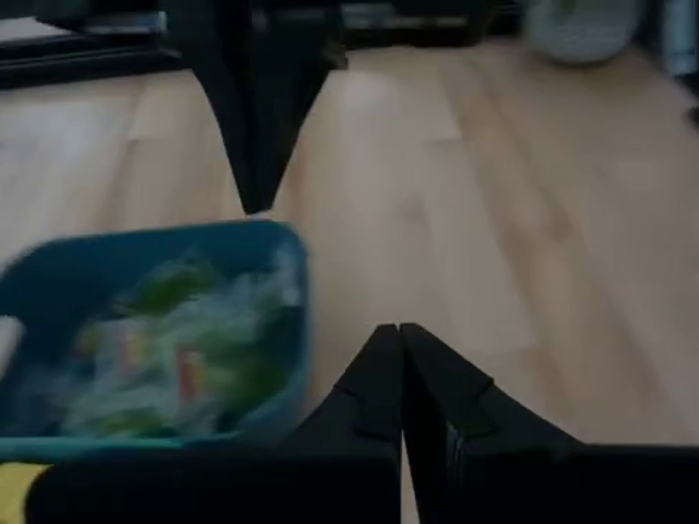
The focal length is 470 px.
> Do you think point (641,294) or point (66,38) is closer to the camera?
point (641,294)
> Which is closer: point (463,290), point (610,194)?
point (463,290)
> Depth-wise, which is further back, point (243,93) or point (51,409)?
point (51,409)
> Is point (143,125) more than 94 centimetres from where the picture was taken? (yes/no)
no
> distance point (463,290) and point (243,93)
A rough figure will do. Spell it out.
sixteen centimetres
